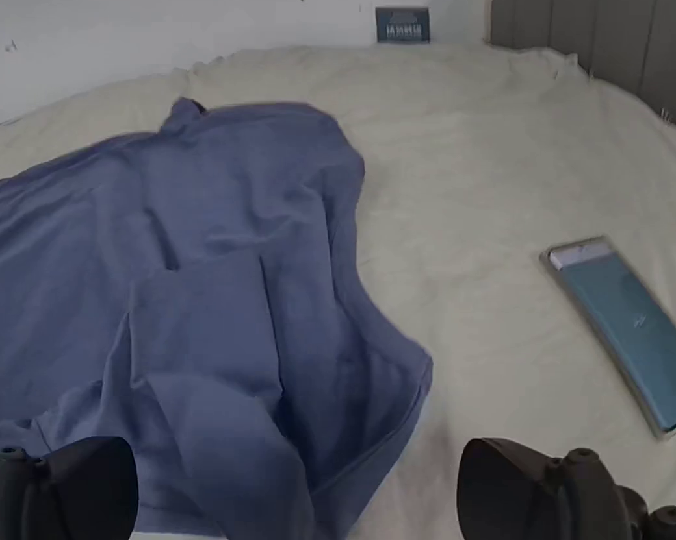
Q: More than 60 centimetres between the camera and the spot at pixel (448, 140)? Yes or no?
A: no
Q: More than 9 centimetres between the camera and the spot at pixel (119, 350)? Yes or no?
A: yes
Q: More than 10 centimetres between the camera and the spot at pixel (363, 169)? Yes or no?
A: yes
